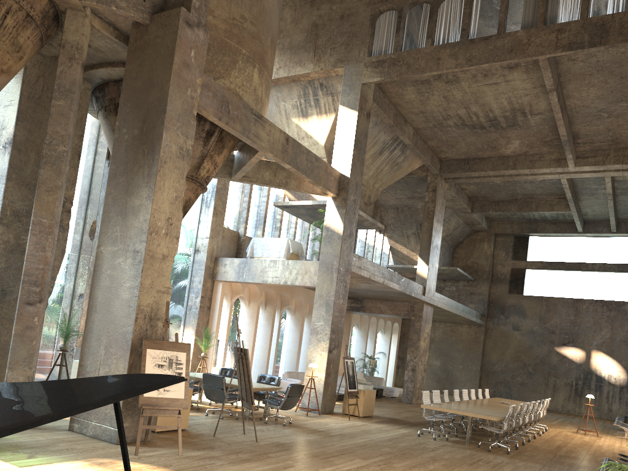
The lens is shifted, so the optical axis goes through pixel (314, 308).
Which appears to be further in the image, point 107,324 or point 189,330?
point 189,330

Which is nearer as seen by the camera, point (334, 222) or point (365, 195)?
point (334, 222)

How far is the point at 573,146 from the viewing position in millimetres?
17388

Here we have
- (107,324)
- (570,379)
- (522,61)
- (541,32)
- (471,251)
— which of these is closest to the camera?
(107,324)

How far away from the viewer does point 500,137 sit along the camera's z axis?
18.0 meters

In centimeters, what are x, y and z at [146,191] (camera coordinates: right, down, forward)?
(-245, -172, 790)

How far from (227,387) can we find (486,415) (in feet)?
19.3

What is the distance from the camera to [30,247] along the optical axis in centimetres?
795

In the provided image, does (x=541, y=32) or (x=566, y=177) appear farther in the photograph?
(x=566, y=177)

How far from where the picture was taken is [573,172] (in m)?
18.9

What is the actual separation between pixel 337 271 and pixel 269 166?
3267mm

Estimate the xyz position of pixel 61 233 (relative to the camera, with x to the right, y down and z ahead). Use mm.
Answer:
(-4888, -1453, 10438)

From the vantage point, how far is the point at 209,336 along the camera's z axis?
15.9m

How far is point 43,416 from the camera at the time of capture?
4.04 ft

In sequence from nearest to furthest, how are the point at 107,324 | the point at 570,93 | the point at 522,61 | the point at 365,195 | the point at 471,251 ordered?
the point at 107,324 < the point at 522,61 < the point at 570,93 < the point at 365,195 < the point at 471,251

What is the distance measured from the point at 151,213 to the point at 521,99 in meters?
12.0

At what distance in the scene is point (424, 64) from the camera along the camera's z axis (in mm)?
13471

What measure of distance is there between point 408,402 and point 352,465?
12.4 meters

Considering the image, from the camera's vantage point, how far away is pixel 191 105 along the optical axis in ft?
27.3

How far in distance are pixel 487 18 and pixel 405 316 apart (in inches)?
427

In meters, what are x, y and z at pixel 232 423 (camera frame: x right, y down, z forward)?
(-1.61, 2.28, 10.67)

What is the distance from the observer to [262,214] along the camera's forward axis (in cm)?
1858

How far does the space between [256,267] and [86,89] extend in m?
6.68
